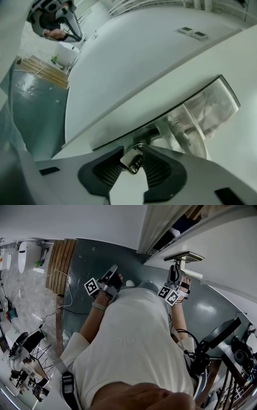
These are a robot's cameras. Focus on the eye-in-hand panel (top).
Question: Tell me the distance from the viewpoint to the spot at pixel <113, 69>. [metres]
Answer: The spot at pixel <113, 69> sits about 0.562 m away.

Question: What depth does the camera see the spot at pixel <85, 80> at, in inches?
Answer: The depth is 31.4 in.

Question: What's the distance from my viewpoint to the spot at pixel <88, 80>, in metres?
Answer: The camera is 0.744 m from the spot at pixel <88, 80>.

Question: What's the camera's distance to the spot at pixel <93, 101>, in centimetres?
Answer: Close to 54.9 cm.

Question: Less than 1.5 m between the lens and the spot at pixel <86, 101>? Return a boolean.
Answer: true

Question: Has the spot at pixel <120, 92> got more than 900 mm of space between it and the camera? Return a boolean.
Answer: false

